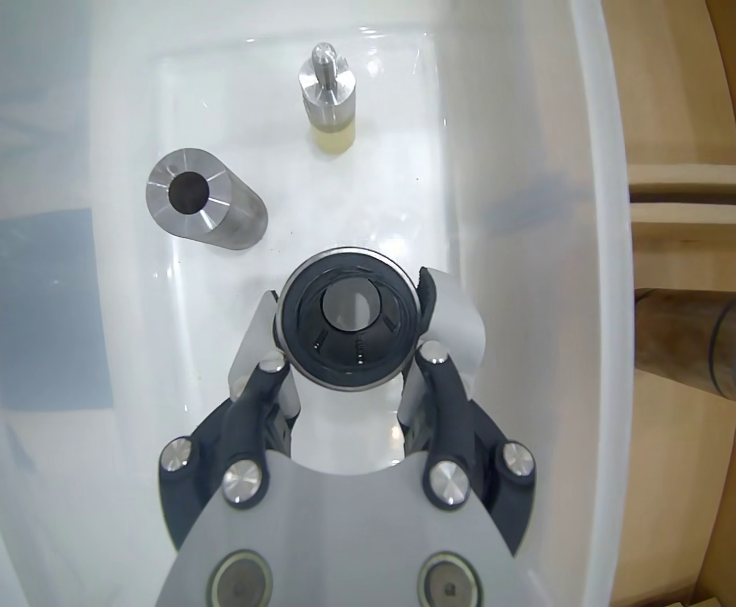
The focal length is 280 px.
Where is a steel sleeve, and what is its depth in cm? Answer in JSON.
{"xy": [206, 202], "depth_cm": 11.9}
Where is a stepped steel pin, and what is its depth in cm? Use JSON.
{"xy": [328, 96], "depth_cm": 11.6}
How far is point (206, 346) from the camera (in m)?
0.168
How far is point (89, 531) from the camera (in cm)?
17.1
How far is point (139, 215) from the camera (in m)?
0.162
